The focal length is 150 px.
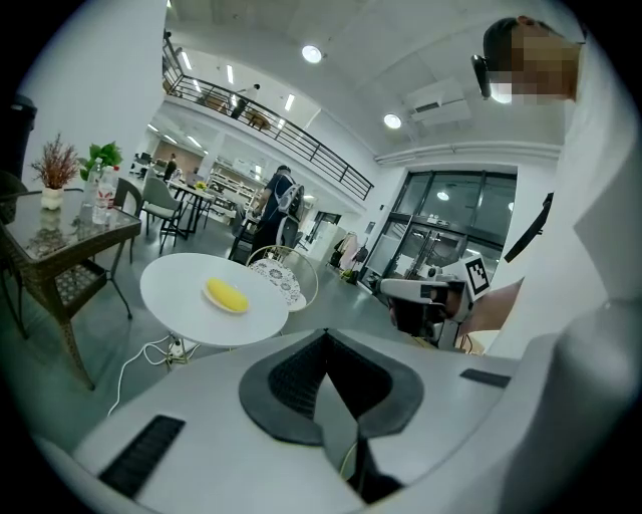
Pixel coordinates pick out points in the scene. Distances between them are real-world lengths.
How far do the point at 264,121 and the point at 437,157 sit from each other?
543.8 centimetres

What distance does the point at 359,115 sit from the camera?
380.7cm

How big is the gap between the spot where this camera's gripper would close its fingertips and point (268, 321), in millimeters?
381

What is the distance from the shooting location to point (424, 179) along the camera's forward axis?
4.225 meters

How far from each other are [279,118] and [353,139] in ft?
8.883

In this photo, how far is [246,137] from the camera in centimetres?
332.3

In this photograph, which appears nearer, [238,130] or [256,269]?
[256,269]

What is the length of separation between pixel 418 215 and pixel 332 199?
120.23 inches

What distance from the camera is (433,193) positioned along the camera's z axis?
388.9 cm

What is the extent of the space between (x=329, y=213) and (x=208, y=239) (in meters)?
5.100

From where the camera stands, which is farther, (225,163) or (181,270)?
(225,163)

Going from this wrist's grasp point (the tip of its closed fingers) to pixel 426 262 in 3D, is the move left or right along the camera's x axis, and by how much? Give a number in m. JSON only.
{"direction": "right", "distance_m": 2.781}

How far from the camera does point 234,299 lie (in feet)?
1.286

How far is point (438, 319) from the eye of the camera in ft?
0.604

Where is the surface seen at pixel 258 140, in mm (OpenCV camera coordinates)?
(-1794, -3251, 3492)

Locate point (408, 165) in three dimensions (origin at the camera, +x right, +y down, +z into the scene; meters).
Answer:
(2.981, -3.096, 4.350)

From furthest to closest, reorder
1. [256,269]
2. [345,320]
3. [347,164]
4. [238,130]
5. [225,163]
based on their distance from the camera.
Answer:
[347,164]
[225,163]
[238,130]
[345,320]
[256,269]

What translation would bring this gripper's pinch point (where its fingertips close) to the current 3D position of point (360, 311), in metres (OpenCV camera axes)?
(0.761, 1.074, 2.753)

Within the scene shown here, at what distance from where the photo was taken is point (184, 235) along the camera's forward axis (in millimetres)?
1913

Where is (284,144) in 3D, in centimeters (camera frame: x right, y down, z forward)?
(-112.6, -333.5, 388.9)

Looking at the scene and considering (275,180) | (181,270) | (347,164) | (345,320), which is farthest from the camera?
(347,164)

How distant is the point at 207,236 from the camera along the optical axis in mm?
2522

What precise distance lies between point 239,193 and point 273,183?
3375 mm

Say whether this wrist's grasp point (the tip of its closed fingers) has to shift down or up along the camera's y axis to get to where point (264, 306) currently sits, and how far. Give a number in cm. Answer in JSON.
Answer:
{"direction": "down", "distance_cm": 12.5}

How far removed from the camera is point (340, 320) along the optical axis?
2186 mm

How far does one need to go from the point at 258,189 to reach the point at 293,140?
6.323 ft
